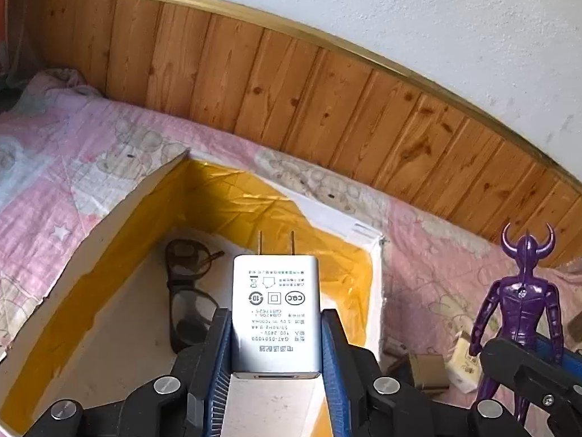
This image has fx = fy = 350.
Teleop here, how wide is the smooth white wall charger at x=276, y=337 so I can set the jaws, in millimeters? 29
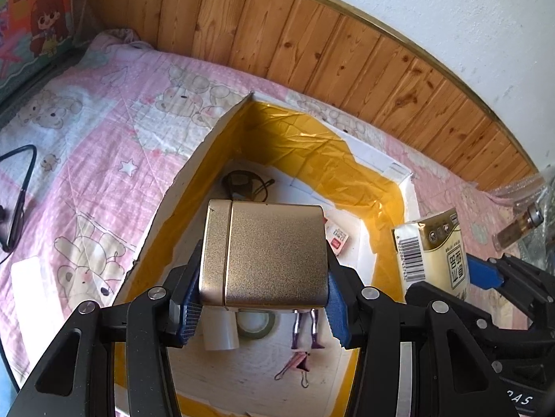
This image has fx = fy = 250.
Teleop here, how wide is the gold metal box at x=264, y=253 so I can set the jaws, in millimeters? 50
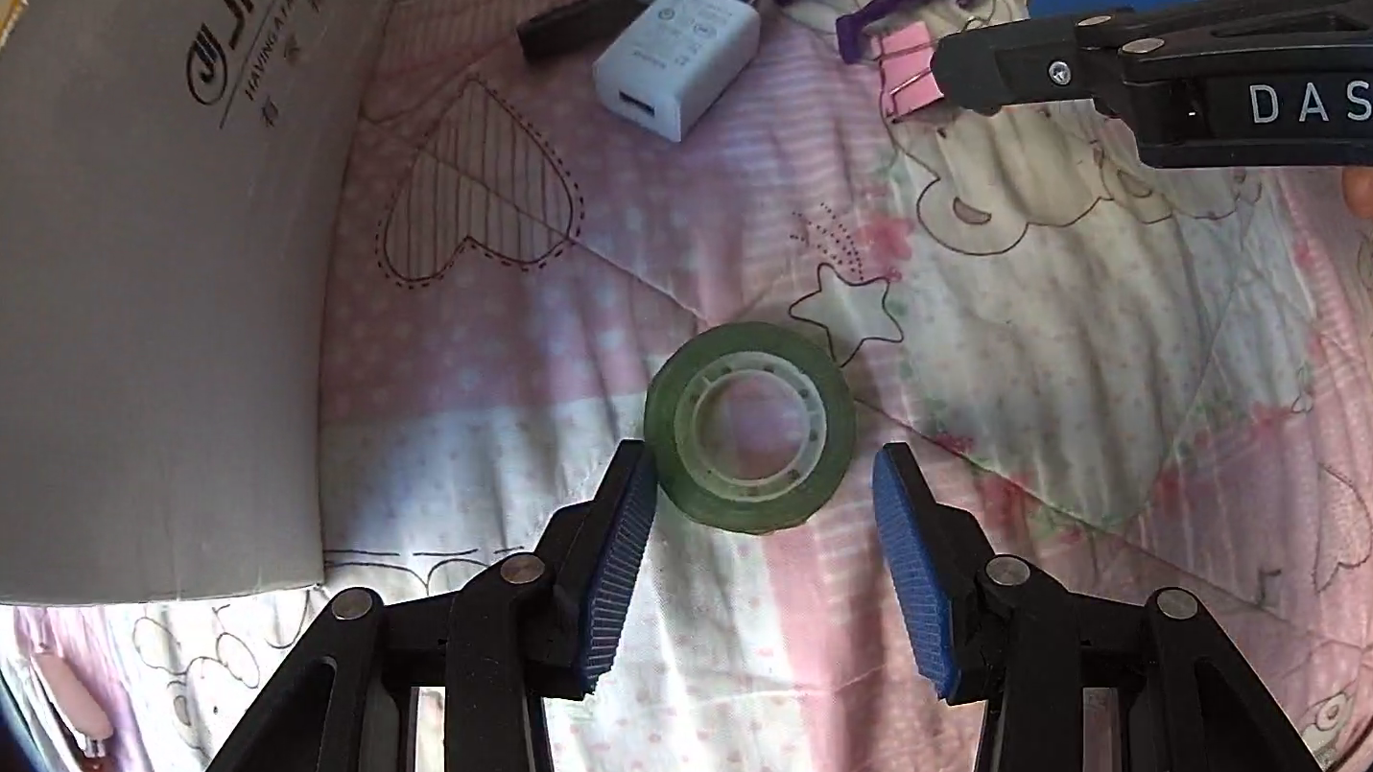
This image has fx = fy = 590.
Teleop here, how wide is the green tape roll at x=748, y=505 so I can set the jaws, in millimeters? 49
